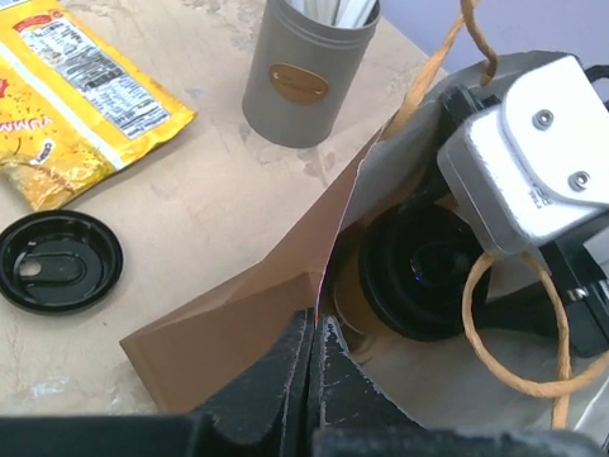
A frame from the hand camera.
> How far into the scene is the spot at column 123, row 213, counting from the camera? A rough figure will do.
It's about 45 cm away.
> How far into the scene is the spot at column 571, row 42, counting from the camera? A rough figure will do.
It's about 62 cm away.
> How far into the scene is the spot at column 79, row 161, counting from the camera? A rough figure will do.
It's about 44 cm away.
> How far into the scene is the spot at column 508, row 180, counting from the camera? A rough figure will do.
It's about 13 cm away.
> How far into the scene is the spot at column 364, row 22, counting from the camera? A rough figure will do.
It's about 47 cm away.
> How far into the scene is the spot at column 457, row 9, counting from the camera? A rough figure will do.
It's about 70 cm away.
